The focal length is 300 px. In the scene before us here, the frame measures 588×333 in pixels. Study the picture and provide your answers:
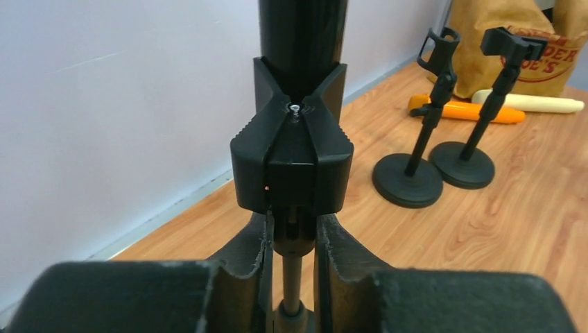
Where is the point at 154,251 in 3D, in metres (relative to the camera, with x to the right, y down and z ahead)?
(-0.198, 0.113, 0.409)

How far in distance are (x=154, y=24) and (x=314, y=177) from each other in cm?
33.1

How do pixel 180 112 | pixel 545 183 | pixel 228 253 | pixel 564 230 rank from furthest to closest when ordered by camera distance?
1. pixel 545 183
2. pixel 564 230
3. pixel 180 112
4. pixel 228 253

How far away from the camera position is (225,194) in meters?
0.483

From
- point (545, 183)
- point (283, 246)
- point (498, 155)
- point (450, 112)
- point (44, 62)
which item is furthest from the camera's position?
point (450, 112)

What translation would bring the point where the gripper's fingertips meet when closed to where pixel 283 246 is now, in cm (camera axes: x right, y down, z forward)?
(-0.5, 1.4, -2.9)

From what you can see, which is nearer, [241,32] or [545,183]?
[241,32]

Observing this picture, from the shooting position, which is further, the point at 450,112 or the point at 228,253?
the point at 450,112

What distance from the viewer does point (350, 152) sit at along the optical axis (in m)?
0.089

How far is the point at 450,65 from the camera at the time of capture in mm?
373

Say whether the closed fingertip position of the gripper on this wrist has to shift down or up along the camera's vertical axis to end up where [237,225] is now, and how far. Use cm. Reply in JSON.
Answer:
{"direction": "down", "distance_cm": 6.5}

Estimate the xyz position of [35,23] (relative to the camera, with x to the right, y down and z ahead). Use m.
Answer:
(-0.230, -0.127, 0.259)

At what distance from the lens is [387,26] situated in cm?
68.5

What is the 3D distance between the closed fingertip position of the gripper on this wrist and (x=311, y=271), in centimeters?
27.0

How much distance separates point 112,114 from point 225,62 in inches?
6.29

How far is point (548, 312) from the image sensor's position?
0.103 ft

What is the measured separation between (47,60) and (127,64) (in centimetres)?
7.0

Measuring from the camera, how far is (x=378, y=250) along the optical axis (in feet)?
1.365

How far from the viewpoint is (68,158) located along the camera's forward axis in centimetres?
33.2

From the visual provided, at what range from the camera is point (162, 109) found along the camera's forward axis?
38.5 centimetres

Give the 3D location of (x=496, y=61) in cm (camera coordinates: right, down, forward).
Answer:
(40.8, -22.4, 61.5)

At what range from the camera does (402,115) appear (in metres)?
0.643

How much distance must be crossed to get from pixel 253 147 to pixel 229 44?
367 millimetres

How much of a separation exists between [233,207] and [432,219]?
305 mm

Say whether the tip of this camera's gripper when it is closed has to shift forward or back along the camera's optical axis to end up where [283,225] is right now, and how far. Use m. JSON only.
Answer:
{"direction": "back", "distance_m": 0.036}

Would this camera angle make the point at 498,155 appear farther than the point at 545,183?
Yes

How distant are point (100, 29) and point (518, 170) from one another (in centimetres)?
65.0
